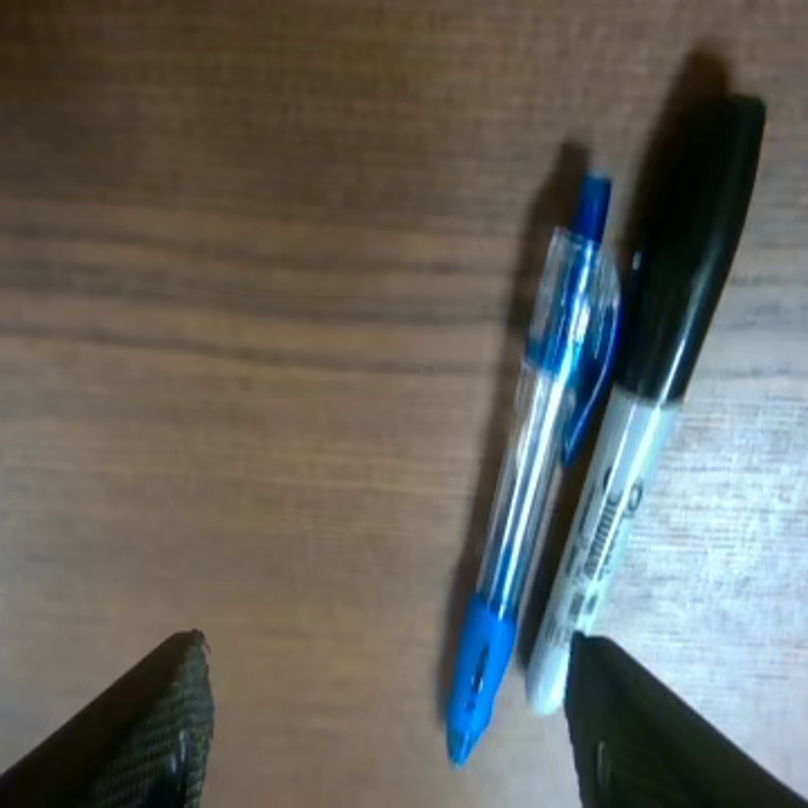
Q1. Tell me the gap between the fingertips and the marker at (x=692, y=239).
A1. 81 mm

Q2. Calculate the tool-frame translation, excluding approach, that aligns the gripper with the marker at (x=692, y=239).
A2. 48 mm to the right / 46 mm up

